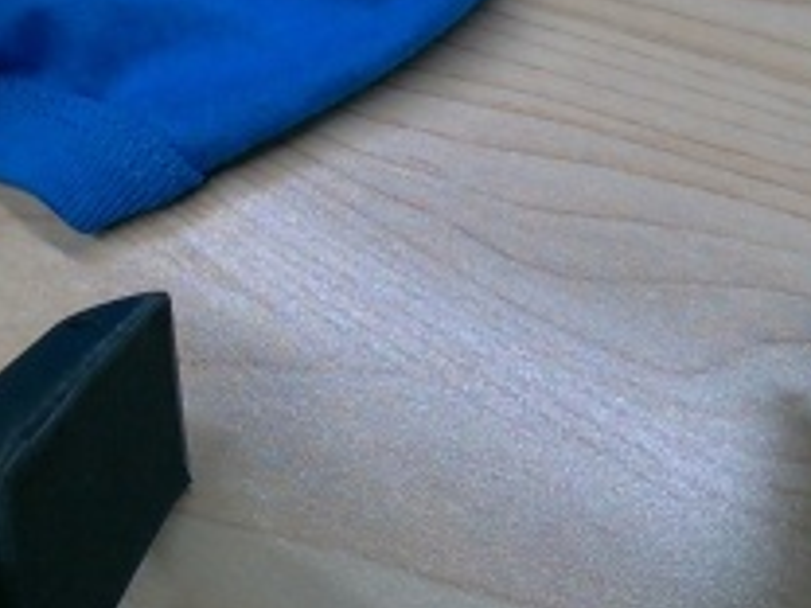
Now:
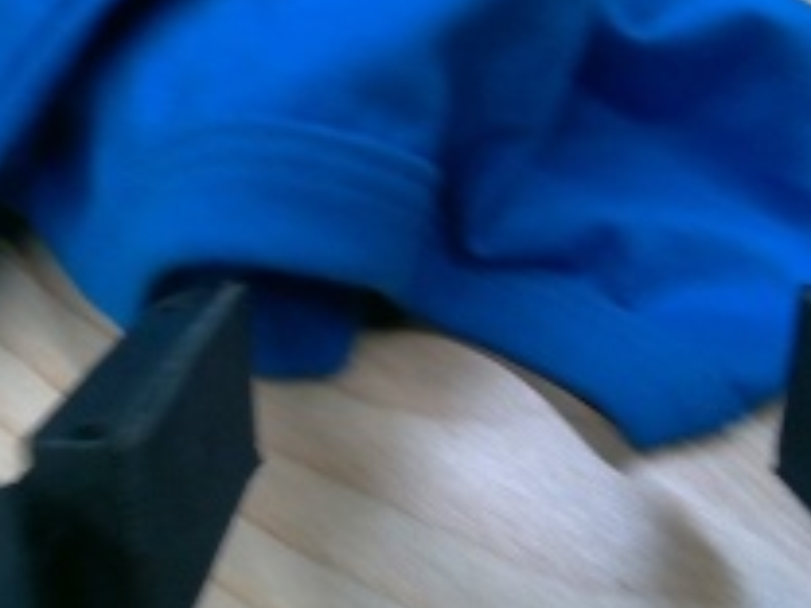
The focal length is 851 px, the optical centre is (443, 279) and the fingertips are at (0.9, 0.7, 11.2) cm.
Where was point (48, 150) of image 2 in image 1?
out of view
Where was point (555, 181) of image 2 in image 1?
out of view
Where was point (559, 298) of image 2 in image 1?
[15, 99]
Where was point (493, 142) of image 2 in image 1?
out of view
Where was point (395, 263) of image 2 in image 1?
out of view
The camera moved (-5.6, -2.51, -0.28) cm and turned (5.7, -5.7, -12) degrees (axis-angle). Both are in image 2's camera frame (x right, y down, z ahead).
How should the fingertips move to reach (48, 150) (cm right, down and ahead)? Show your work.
Match in image 1: out of view, so can't triangulate
Depth by eye: about 13.5 cm
Right of the camera = (x - centre x) * depth / focal length = (48 - 443) * 13.5 / 851 = -6.3 cm
Down from the camera = (y - centre y) * depth / focal length = (150 - 279) * 13.5 / 851 = -2.0 cm
Offset = (right, down, depth) - fingertips = (-6.3, -2.0, 13.5) - (0.9, 0.7, 11.2) = (-7.2, -2.7, 2.3) cm
If I closed now, would that point be between the fingertips? no
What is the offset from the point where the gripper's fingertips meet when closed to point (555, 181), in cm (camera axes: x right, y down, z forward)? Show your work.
Match in image 1: out of view, so can't triangulate
Depth by eye: about 13.8 cm
Right of the camera = (x - centre x) * depth / focal length = (555 - 443) * 13.8 / 851 = 1.8 cm
Down from the camera = (y - centre y) * depth / focal length = (181 - 279) * 13.8 / 851 = -1.6 cm
Offset = (right, down, depth) - fingertips = (1.8, -1.6, 13.8) - (0.9, 0.7, 11.2) = (0.9, -2.3, 2.6) cm
If I closed now, would that point be between the fingertips? no
